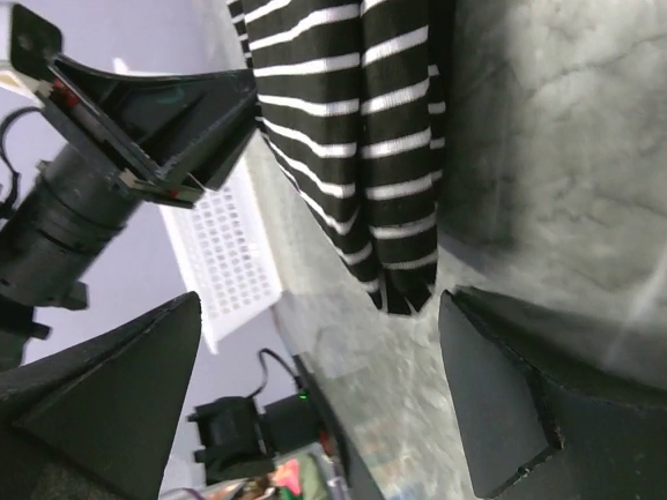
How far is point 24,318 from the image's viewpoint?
0.974ft

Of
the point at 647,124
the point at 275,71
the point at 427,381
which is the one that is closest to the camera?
the point at 647,124

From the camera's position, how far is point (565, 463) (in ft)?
0.223

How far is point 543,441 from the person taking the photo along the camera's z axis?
7.5 cm

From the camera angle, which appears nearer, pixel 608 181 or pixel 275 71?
pixel 608 181

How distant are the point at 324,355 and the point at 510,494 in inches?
13.37

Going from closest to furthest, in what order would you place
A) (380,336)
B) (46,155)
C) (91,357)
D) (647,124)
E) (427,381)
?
(647,124) < (91,357) < (427,381) < (380,336) < (46,155)

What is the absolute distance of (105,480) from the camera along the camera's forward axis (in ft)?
0.293

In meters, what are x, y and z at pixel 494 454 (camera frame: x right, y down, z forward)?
(0.035, 0.045, 0.099)

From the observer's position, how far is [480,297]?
130 mm

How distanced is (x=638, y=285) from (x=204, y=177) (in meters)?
0.260

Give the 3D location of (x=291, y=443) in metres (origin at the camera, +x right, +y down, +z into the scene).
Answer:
(-0.048, 0.225, 0.525)

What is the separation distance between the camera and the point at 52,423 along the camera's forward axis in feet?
0.239

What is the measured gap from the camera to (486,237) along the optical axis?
0.119 metres

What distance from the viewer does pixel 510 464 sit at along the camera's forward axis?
0.090 metres

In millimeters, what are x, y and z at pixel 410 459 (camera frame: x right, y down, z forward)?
(43, 116, 251)

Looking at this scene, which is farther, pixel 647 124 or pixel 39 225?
pixel 39 225

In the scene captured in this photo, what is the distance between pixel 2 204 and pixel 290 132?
23.4 cm

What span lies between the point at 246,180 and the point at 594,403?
0.513 metres

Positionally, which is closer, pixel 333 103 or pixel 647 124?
pixel 647 124

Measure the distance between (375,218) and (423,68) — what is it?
0.113ft

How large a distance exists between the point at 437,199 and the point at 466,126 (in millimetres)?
30

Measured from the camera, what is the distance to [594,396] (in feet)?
0.220
